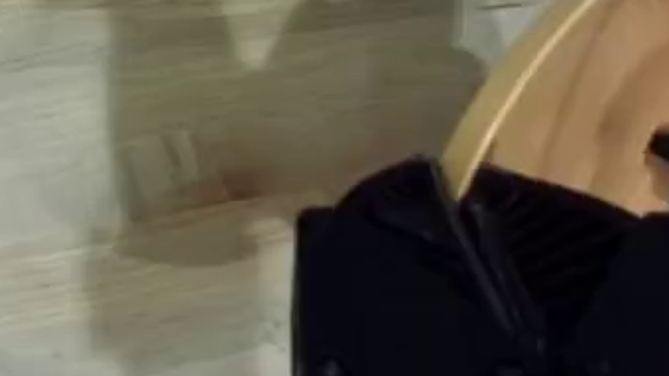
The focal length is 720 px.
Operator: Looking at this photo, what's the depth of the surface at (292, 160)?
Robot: Looks like 16.7 inches.
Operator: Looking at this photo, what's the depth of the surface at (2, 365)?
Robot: Looks like 15.1 inches.
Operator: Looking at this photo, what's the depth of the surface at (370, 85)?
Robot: Looks like 17.0 inches.
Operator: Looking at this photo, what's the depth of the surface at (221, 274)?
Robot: Looks like 16.6 inches.
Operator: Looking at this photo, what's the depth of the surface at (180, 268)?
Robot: Looks like 16.2 inches.
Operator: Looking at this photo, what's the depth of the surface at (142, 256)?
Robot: Looks like 15.8 inches.
